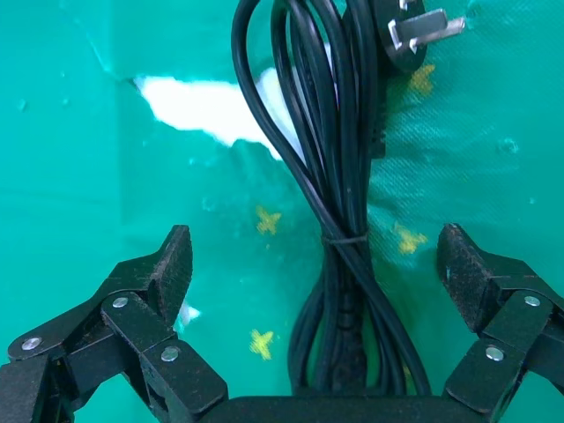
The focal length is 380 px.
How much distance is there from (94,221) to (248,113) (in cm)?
11.3

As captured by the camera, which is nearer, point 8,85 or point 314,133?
point 314,133

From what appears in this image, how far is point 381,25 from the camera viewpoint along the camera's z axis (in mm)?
139

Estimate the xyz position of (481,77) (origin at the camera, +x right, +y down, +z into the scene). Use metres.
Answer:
(0.081, -0.055, 0.153)

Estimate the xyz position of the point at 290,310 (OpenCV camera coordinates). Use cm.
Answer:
(0.4, 5.0, 19.4)

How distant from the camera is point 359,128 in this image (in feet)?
0.476

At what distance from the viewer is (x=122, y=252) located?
22.0 cm

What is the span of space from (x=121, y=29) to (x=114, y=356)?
0.552ft

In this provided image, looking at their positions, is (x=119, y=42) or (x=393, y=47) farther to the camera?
(x=119, y=42)

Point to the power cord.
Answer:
(339, 176)

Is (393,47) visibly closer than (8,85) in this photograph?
Yes

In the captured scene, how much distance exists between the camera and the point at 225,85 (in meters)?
0.187

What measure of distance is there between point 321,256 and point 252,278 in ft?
0.127

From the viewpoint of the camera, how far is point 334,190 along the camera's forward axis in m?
0.150

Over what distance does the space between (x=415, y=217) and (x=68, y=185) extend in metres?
0.192

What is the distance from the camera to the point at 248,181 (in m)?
0.190

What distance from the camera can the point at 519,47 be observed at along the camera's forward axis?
0.148 metres

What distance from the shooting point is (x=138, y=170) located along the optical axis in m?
0.209
